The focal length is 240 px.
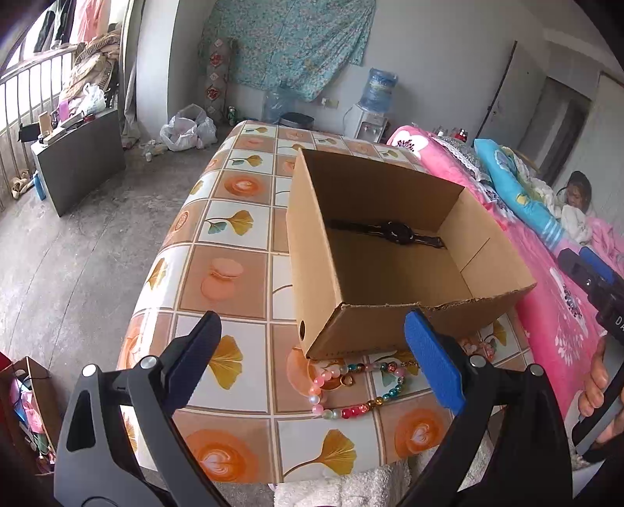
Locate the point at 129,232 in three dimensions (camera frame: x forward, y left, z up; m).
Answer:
(0.821, 0.810, 0.069)

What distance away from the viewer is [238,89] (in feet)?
5.472

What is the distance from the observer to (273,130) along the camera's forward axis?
610 mm

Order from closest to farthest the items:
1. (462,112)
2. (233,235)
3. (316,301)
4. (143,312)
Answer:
(316,301)
(143,312)
(233,235)
(462,112)

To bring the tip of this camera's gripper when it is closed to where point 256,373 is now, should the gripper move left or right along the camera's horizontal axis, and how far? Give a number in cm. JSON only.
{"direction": "left", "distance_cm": 5.4}

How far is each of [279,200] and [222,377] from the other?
0.283 meters

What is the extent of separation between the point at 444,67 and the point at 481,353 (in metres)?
2.484

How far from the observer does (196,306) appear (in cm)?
22.6

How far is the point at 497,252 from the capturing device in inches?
11.47

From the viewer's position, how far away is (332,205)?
35.6cm

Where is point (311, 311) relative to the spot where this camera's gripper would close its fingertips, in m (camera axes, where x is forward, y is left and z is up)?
(0.064, 0.001, -0.018)

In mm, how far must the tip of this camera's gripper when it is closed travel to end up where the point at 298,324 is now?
121

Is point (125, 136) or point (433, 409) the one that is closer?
point (433, 409)

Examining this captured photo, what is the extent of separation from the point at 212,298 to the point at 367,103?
2063 mm

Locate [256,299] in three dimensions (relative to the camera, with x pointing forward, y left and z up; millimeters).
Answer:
(254, 63, -57)

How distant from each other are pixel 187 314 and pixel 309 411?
6.11 inches

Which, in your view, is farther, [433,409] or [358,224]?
[358,224]

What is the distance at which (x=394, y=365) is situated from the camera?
229 millimetres

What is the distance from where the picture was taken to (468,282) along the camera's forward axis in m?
0.347

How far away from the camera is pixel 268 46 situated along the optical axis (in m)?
1.425

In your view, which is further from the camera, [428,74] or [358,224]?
[428,74]

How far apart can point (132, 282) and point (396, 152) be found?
103.5cm

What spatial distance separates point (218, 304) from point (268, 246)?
0.107 metres

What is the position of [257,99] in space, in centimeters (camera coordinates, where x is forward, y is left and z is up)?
(176.7, 48.9, 130.0)

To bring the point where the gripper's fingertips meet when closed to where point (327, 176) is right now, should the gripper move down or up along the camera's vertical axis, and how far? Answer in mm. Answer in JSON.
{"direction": "up", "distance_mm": 134}

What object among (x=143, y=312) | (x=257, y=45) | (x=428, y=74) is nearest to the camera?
(x=143, y=312)

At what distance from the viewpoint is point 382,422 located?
0.606 ft
